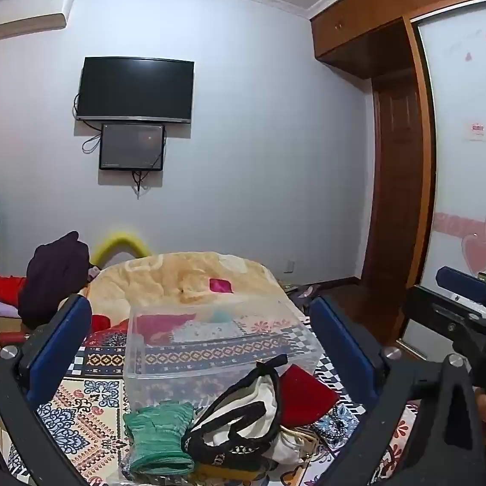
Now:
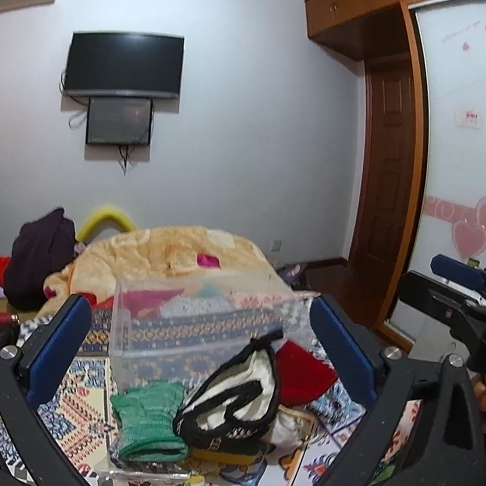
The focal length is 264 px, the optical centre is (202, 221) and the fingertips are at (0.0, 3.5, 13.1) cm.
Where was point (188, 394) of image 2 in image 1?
[197, 414]
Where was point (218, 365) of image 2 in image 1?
[226, 387]
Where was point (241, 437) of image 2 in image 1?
[243, 453]
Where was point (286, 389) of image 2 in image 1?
[289, 411]
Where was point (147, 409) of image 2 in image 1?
[158, 428]
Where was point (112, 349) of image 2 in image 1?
[126, 372]
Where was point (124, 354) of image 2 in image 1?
[137, 376]
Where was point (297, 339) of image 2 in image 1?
[302, 363]
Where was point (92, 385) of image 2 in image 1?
[106, 404]
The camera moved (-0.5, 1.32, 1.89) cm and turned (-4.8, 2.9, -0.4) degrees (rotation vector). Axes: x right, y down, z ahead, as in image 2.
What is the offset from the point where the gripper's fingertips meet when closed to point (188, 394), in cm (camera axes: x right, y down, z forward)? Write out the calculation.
In image 1: (197, 414)
Lens distortion: too large to triangulate
Depth by eye ~ 26.7 cm
Right of the camera ~ -1.6 cm
Down from the camera ~ 20.8 cm
Offset = (right, down, depth) - fingertips = (-1.6, 20.8, 26.7) - (0.0, 3.5, 13.1) = (-1.6, 17.3, 13.6) cm
Is that point where the fingertips would close? no
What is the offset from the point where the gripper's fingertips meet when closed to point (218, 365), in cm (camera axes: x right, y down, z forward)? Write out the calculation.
In image 1: (226, 387)
Lens distortion: too large to triangulate
Depth by eye ~ 27.4 cm
Right of the camera ~ 2.0 cm
Down from the camera ~ 16.7 cm
Offset = (right, down, depth) - fingertips = (2.0, 16.7, 27.4) - (0.0, 3.5, 13.1) = (2.0, 13.2, 14.3) cm
Is that point where the fingertips would close? no
